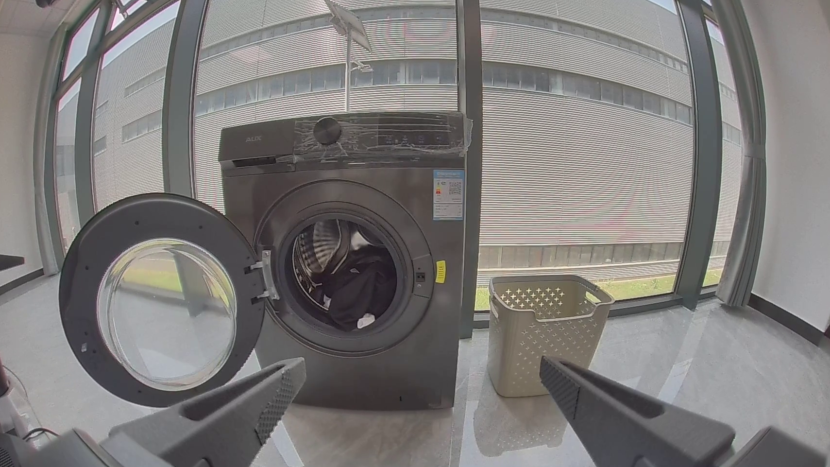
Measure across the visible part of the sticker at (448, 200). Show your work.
Physical span ≈ 10.8 cm
Opposite edges: (448, 220), (449, 170)
Apparent span = √((449 − 448)² + (220 − 170)²) = 50 px
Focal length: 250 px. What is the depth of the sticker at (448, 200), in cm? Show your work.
Depth = focal length × physical span ÷ apparent span = 250 × 10.8 ÷ 50 = 54.0 cm
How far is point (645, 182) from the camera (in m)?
1.043
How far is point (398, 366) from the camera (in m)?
0.630
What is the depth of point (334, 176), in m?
0.520
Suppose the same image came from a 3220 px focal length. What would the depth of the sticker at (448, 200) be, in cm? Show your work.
Depth = focal length × physical span ÷ apparent span = 3220 × 10.8 ÷ 50 = 695.5 cm
